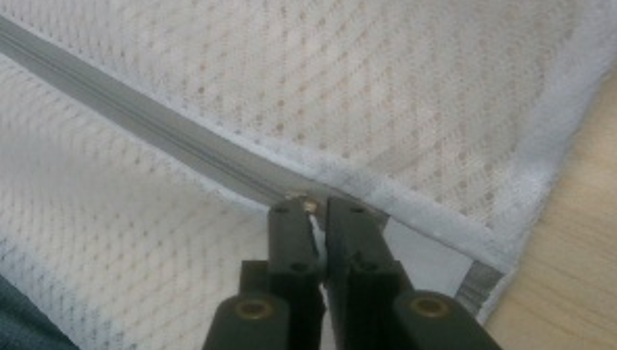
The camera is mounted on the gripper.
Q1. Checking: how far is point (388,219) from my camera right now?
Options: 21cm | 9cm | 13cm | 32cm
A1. 13cm

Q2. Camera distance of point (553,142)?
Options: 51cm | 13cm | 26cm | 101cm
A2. 13cm

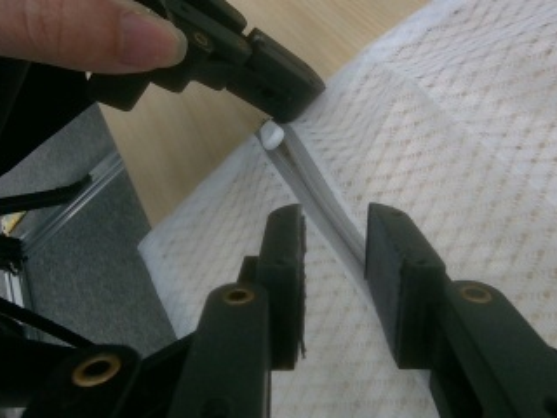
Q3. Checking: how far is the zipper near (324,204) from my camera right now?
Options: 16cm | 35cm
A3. 16cm

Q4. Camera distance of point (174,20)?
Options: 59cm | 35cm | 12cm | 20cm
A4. 12cm

